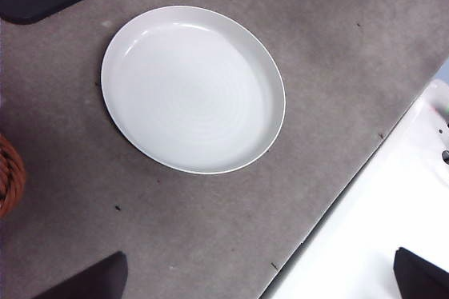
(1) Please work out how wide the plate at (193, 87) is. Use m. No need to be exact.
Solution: 0.19 metres
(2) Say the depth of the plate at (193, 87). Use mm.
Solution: 382 millimetres
